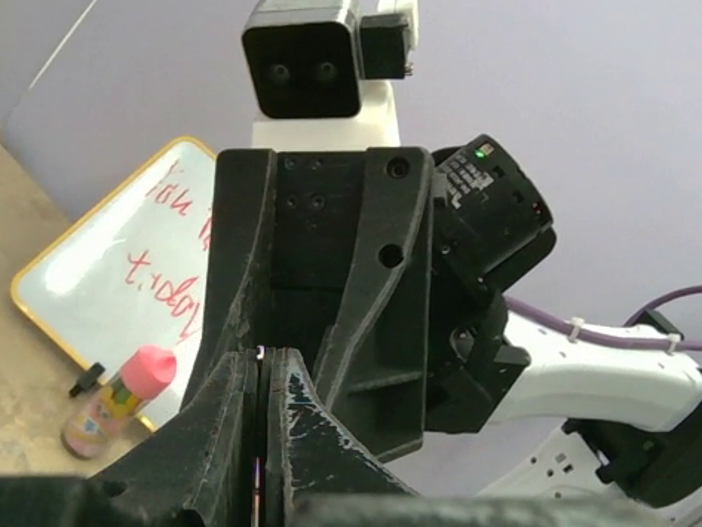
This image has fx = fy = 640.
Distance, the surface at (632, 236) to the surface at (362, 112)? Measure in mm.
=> 619 mm
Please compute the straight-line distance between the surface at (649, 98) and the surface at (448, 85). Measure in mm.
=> 225 mm
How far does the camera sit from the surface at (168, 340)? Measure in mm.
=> 671 mm
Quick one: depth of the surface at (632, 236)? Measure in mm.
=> 773 mm
